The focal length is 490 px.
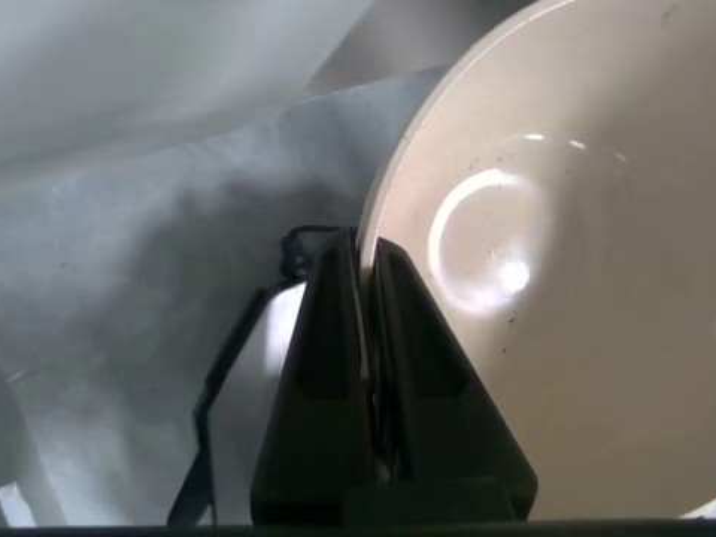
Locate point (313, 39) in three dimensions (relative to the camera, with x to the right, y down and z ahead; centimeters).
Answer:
(-3.1, -15.4, 32.6)

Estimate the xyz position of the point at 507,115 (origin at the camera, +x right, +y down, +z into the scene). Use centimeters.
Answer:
(4.4, -4.6, 14.9)

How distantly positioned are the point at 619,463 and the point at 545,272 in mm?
65

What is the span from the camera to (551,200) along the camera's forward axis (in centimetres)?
17.1

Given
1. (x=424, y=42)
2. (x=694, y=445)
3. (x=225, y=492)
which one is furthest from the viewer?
(x=424, y=42)

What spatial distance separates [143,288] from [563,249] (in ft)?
2.004

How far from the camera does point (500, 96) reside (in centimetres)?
13.9

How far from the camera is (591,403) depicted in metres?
0.168

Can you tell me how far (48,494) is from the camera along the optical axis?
63.2 centimetres

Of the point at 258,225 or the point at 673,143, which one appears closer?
the point at 673,143

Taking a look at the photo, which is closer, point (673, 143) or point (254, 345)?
point (673, 143)

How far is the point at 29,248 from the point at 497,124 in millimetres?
649

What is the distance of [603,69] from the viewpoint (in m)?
0.141

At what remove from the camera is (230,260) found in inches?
27.45

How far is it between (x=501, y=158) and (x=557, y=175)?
2.2 centimetres

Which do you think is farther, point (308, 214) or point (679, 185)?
point (308, 214)

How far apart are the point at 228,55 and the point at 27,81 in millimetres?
116

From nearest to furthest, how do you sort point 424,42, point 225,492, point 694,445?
point 694,445, point 225,492, point 424,42

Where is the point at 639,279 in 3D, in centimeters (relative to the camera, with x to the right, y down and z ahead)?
(9.6, 0.4, 17.2)

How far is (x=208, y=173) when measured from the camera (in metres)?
0.667

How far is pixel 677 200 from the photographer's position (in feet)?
0.534

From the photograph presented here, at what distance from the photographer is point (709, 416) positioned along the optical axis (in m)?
0.156

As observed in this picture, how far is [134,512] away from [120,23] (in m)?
0.726
